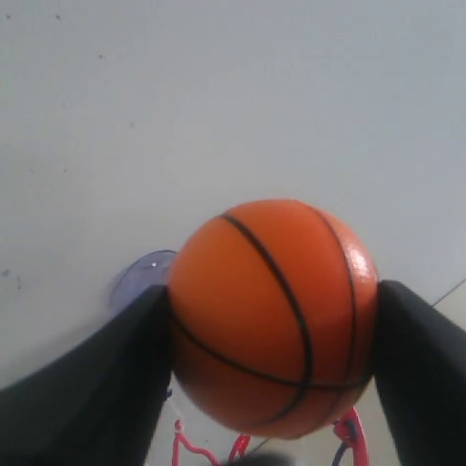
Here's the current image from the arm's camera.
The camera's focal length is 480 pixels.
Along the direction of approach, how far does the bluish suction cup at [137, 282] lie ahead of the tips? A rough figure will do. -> 8 cm
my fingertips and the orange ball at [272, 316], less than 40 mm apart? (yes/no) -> Yes
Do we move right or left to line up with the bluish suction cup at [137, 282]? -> Left
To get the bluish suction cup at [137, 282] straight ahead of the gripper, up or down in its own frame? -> Down
